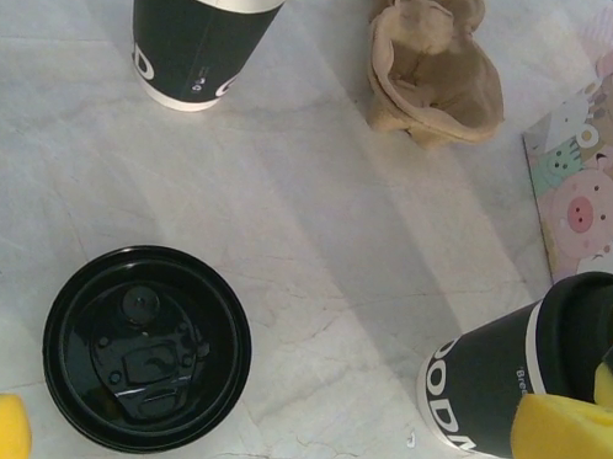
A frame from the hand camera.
Under the rule 'ignore the brown pulp cup carrier at <430, 53> unless it is the farther of it and the loose flat black lid at <147, 348> from the lens', is the brown pulp cup carrier at <430, 53> ignored? -> no
Suppose this photo were printed on window glass so it reads correctly from indoors. Seen from indoors, is the brown pulp cup carrier at <430, 53> to the left or right of the loose flat black lid at <147, 348>? -> right
To slide the loose flat black lid at <147, 348> until it touches the brown pulp cup carrier at <430, 53>, which way, right or left, must the loose flat black lid at <147, 348> be pushed as seen in the image? -> right
Were both items moved onto the same ray from the camera without changing their distances, which would be the occluder, the brown pulp cup carrier at <430, 53> or the loose flat black lid at <147, 348>? -> the loose flat black lid
